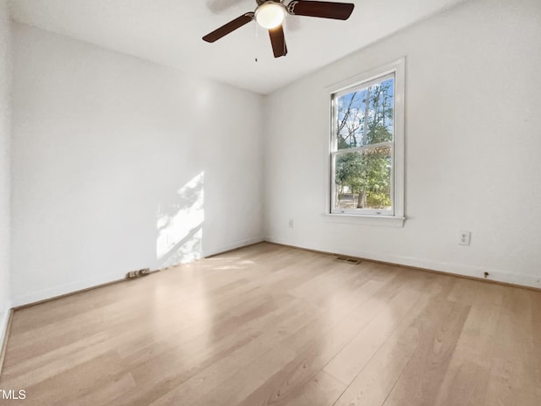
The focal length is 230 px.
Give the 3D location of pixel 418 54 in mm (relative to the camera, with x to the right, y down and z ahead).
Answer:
(1487, -1490, 2254)

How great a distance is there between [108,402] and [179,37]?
282 centimetres

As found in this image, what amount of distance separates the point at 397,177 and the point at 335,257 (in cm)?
119

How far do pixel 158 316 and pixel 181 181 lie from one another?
1.68 metres

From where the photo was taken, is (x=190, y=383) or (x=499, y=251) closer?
(x=190, y=383)

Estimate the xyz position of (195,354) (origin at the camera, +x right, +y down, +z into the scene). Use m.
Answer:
(-0.39, 0.80, 1.18)

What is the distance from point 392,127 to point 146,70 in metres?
2.81

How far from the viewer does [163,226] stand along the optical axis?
269 centimetres

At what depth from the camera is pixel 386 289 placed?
1.89 meters

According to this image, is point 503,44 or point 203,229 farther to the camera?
point 203,229

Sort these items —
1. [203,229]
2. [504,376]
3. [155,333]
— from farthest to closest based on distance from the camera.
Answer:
[203,229] > [155,333] > [504,376]

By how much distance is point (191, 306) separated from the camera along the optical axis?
5.72ft

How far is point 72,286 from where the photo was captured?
6.81ft

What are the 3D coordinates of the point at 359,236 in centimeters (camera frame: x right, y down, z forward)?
(109, 40, 272)

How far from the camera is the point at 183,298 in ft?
6.21

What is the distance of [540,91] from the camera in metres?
1.71

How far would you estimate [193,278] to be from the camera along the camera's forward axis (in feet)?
7.73

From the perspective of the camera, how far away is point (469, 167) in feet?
6.57

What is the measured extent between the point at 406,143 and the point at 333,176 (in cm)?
93

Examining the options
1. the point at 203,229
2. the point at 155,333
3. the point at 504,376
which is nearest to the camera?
the point at 504,376

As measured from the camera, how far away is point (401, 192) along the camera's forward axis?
236 centimetres

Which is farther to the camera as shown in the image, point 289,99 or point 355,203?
point 289,99

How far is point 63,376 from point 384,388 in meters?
1.46
